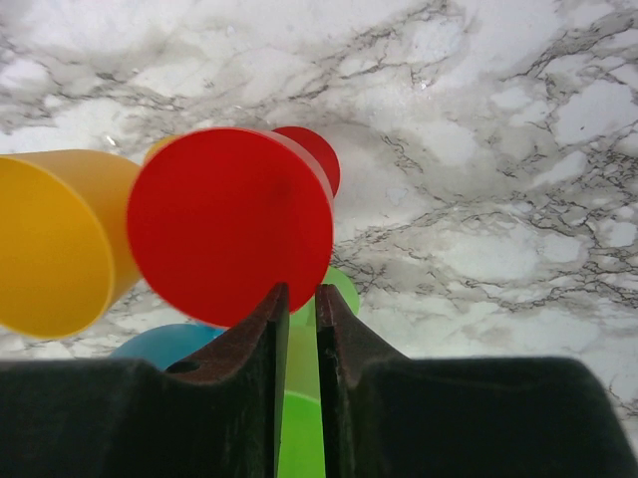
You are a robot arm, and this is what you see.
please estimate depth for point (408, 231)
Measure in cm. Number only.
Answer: 31.7
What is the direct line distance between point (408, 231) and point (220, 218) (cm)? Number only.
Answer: 18.1
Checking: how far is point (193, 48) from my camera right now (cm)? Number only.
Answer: 28.7
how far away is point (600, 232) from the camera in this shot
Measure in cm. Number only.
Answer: 30.4
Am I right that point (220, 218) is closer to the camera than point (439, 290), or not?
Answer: Yes
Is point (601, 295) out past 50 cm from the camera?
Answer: No
